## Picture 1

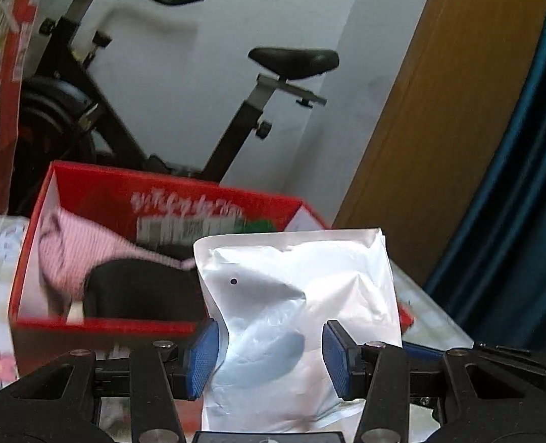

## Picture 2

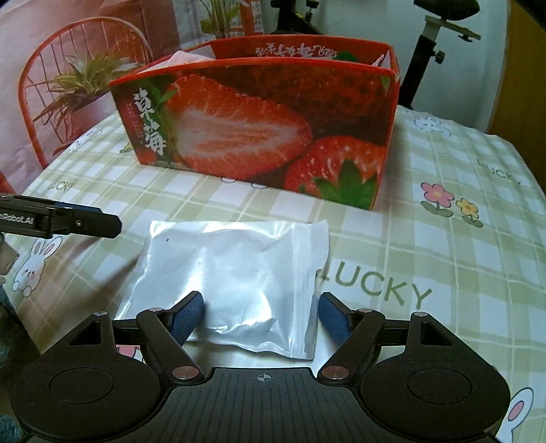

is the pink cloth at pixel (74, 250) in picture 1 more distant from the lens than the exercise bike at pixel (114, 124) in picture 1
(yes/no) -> no
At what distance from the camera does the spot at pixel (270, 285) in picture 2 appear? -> 0.151 meters
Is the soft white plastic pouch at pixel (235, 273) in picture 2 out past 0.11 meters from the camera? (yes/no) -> yes
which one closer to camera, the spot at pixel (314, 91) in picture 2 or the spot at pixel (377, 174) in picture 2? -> the spot at pixel (314, 91) in picture 2
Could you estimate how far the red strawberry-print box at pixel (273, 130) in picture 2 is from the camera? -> 0.200 meters
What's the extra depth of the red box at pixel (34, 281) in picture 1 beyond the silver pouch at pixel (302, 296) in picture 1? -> 0.045 meters
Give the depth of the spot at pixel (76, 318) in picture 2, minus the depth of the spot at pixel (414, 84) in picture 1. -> -0.545 meters
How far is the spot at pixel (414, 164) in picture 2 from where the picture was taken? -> 0.262 meters
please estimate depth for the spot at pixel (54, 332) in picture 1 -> 0.176 meters
